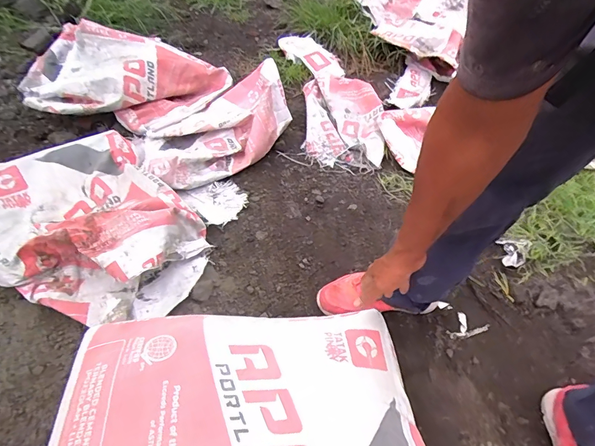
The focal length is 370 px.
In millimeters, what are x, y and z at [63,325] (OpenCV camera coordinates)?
(-453, 198, 723)

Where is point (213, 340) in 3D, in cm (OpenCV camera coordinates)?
(-13.7, 19.2, 60.8)

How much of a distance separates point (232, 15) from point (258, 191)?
915 millimetres

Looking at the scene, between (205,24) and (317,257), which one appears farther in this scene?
(205,24)

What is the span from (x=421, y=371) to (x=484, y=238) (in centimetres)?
30.7

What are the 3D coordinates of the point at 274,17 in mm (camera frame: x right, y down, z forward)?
(-95, -846, 1540)

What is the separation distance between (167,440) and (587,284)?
3.135ft

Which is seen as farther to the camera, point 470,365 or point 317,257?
point 317,257

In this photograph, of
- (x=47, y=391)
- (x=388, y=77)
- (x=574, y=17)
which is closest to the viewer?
(x=574, y=17)

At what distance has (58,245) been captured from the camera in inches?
29.53

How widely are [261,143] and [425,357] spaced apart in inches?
26.27

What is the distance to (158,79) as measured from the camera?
1039mm

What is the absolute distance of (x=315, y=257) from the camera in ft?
2.895

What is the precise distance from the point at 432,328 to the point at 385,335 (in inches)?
7.10

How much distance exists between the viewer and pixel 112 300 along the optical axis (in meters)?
0.754

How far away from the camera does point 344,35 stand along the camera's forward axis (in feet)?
4.644

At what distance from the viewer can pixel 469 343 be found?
30.73 inches

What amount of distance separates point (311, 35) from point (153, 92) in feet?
2.287

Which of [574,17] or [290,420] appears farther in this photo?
[290,420]

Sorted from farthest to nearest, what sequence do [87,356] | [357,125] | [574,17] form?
1. [357,125]
2. [87,356]
3. [574,17]

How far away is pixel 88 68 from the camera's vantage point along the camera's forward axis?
1.026m

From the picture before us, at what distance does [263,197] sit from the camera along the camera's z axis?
0.988 m

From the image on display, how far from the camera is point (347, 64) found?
139.9cm
